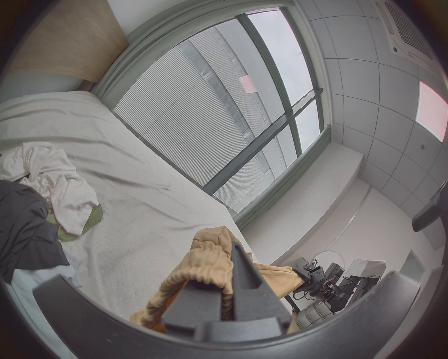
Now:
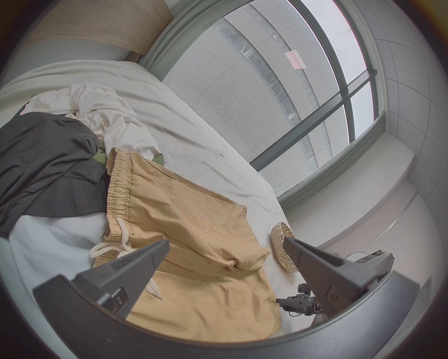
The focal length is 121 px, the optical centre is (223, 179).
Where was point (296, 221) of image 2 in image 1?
[255, 237]
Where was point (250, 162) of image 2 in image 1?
[203, 186]
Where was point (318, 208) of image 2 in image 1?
[275, 220]
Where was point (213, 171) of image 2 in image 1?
[153, 210]
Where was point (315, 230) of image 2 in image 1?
[276, 241]
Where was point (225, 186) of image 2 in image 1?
[165, 223]
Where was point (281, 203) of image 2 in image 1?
[238, 222]
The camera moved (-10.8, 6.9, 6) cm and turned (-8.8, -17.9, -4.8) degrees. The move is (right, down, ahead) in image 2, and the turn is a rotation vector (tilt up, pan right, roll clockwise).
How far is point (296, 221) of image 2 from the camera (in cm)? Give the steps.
Same point in image 1: (255, 237)
Lens distortion: too large to triangulate
Depth by eye ≈ 171.6 cm
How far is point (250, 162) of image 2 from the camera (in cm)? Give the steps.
Same point in image 1: (203, 186)
Lens distortion: small
Corrected for the turn = (203, 186) rotated by (8.8, 17.9, 4.8) degrees = (241, 167)
Disparity in x = 241 − 250 = -9 px, too small to triangulate
Depth by eye ≈ 151.5 cm
